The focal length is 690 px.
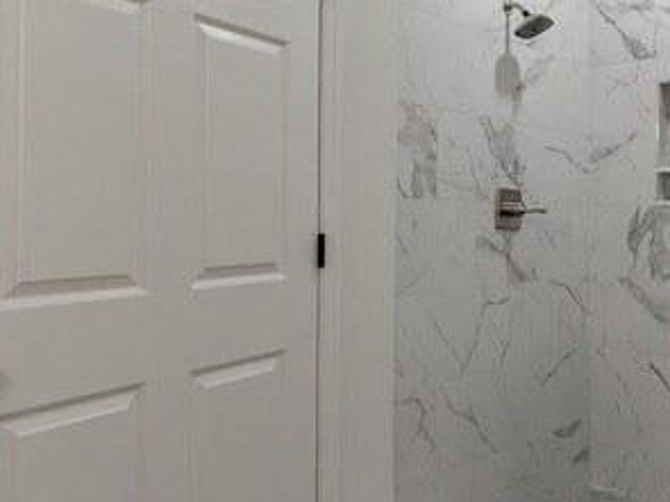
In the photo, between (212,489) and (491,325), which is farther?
(491,325)

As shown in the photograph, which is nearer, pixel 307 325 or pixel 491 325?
pixel 307 325

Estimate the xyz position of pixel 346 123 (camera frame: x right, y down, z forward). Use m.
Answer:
(0.04, -0.36, 2.01)

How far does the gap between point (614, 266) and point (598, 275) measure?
89mm

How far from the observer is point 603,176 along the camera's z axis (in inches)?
111

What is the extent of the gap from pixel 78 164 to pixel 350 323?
0.87 meters

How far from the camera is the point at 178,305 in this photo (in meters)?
1.65

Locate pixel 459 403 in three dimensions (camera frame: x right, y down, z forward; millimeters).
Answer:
(442, 532, 2409)

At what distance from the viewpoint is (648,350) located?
2.69m

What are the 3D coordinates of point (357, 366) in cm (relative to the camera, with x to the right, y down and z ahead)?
(8, 34, 208)

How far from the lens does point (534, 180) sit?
2.64 meters

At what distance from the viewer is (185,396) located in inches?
66.0

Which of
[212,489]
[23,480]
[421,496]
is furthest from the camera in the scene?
[421,496]

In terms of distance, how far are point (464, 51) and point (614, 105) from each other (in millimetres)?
826

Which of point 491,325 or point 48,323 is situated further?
point 491,325

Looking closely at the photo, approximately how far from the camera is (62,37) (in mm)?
1454

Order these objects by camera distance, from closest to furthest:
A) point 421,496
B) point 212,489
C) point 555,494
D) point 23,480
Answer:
1. point 23,480
2. point 212,489
3. point 421,496
4. point 555,494

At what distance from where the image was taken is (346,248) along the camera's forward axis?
6.68 feet

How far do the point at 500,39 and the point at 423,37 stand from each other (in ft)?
1.35

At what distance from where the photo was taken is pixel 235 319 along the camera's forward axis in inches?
69.1

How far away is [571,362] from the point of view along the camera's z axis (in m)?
2.84

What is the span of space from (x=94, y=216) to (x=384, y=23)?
3.48 ft

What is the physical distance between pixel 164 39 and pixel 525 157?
1489 millimetres
